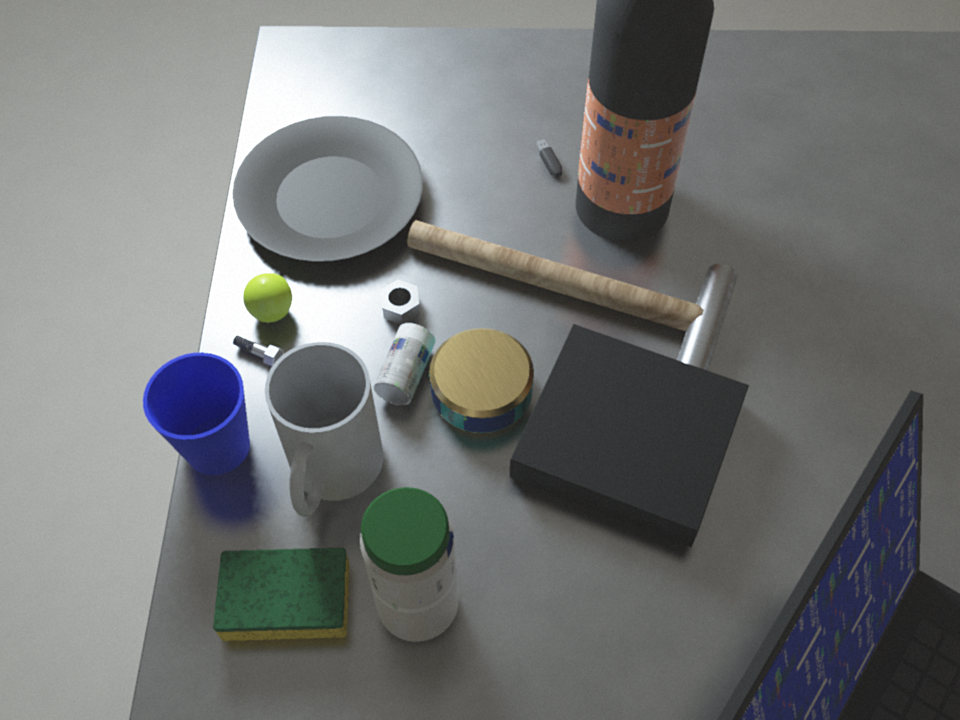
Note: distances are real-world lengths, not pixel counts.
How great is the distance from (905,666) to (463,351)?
0.404 meters

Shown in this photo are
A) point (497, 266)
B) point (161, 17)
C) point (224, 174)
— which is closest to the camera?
point (497, 266)

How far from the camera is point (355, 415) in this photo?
0.750 metres

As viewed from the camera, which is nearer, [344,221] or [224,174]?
[344,221]

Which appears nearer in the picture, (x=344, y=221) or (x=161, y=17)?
(x=344, y=221)

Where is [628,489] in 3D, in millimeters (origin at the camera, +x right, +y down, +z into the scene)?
(113, 98, 809)

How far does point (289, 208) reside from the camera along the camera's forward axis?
99.3 centimetres

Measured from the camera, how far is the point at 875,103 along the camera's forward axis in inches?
41.91

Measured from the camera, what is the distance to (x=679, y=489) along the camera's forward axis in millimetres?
809

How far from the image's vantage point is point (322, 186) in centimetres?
100.7

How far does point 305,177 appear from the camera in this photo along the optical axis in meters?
1.013

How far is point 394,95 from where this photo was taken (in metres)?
1.075

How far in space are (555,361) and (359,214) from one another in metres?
0.237

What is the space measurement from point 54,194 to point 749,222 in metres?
1.433

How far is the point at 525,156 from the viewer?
1.031 metres

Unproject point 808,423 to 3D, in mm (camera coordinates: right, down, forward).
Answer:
(269, 52, 874)

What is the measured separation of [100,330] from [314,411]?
1.078 metres
